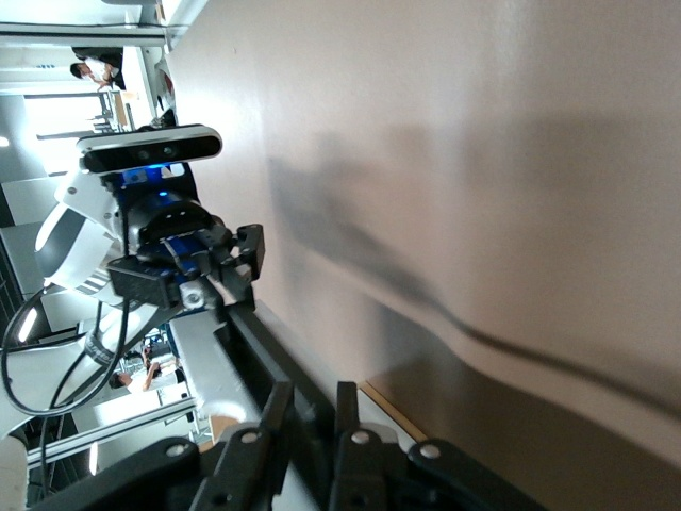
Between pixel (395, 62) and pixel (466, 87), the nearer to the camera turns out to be pixel (466, 87).
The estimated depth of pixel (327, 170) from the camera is four hundred twenty-nine millimetres.
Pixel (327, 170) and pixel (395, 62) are one hundred fifty-six millimetres apart.
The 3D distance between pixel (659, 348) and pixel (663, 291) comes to twenty-seven millimetres.
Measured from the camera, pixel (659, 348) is one hundred seventy-eight millimetres away.
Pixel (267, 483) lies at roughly one hundred thirteen millimetres from the camera.
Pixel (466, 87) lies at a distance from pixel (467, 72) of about eight millimetres.
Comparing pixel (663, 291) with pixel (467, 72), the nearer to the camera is pixel (663, 291).
